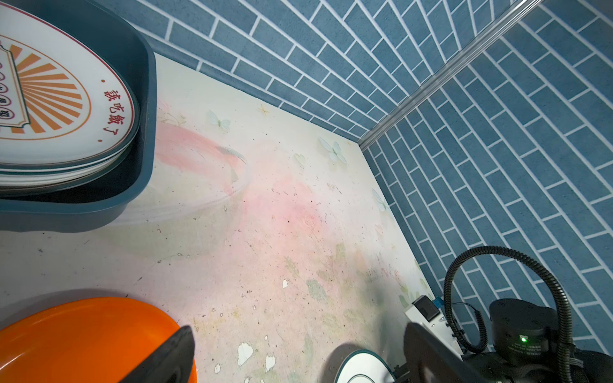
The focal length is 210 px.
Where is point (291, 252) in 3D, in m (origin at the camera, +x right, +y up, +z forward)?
(-0.011, -0.068, 0.358)

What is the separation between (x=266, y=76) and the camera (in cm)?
50.3

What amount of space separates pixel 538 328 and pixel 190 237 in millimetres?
429

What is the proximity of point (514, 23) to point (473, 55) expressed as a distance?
0.094m

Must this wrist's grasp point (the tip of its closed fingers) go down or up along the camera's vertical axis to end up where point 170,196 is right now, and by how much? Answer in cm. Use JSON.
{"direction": "up", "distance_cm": 6.6}

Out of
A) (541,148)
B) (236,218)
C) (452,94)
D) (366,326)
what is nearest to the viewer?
(236,218)

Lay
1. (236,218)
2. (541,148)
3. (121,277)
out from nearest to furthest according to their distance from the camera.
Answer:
(121,277) → (236,218) → (541,148)

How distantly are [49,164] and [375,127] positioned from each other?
2.873 ft

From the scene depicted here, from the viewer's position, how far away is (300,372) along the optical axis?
10.82 inches

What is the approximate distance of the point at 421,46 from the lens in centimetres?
58.7

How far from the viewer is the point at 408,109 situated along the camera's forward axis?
77.2 cm

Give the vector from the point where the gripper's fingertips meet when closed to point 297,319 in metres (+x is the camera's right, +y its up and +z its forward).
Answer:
(0.000, -0.097, 0.214)

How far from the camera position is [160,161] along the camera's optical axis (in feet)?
0.931

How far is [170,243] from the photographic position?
0.246m

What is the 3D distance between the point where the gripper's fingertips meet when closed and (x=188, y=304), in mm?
185

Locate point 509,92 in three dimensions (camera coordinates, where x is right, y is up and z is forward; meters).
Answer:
(0.587, 0.304, 0.597)

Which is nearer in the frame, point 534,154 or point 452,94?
point 534,154

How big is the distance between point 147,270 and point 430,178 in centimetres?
80.4

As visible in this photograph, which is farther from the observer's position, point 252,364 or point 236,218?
point 236,218

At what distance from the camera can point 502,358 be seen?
0.900ft

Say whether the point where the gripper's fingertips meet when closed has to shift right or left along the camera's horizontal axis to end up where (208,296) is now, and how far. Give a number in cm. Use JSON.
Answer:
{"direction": "left", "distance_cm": 10.3}

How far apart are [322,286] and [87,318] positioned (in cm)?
29.2

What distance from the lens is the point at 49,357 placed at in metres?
0.151

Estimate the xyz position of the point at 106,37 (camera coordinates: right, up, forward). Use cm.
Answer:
(-22.6, 19.1, 25.5)

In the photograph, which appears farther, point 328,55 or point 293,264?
point 328,55

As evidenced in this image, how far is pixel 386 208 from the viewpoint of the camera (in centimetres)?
72.7
